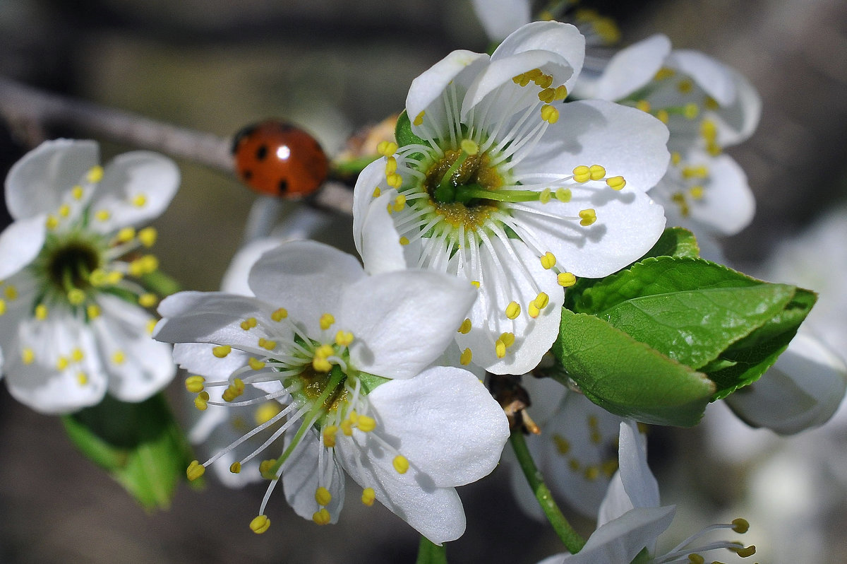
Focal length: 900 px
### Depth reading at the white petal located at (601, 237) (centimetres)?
5.8

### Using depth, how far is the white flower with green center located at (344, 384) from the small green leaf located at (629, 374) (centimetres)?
1.9

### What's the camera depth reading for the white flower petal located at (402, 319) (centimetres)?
5.3

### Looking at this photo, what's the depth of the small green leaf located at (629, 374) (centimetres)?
5.1

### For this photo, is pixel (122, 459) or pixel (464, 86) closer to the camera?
pixel (464, 86)

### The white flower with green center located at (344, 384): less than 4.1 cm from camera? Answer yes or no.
no

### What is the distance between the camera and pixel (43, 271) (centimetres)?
7.7

